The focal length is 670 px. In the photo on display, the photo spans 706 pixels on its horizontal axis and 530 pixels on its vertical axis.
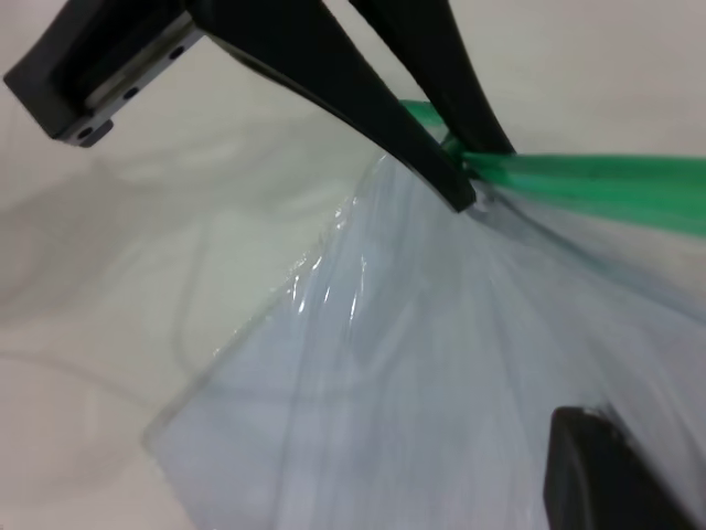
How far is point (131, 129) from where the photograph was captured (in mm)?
484

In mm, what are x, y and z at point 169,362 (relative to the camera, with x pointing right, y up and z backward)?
(-98, -51, -372)

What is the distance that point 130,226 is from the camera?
1.437 feet

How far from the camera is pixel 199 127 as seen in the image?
1.491ft

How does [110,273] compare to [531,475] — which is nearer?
[531,475]

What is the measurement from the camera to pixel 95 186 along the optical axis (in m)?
0.47

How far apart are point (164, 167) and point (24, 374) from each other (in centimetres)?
15.7

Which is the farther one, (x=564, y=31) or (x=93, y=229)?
(x=93, y=229)

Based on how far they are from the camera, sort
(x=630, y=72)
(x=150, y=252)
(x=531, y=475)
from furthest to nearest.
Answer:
(x=150, y=252) → (x=630, y=72) → (x=531, y=475)

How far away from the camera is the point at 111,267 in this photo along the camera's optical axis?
42.8 centimetres

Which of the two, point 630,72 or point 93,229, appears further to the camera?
point 93,229

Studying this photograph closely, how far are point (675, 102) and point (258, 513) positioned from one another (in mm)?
261

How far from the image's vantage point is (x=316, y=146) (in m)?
0.40

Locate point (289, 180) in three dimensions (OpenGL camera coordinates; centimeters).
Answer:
(-3.4, 5.3, -39.6)

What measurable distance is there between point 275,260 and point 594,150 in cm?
17.3

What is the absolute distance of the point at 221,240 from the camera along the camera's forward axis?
1.305 feet

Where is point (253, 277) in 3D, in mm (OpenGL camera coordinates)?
(-52, -4, -374)

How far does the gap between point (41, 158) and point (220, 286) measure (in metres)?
0.23

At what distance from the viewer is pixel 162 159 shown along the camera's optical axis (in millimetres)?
455

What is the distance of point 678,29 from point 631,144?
6.9 cm

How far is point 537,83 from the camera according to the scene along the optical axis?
354mm

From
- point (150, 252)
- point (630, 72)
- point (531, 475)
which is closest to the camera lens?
point (531, 475)

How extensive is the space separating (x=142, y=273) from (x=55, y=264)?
80 millimetres
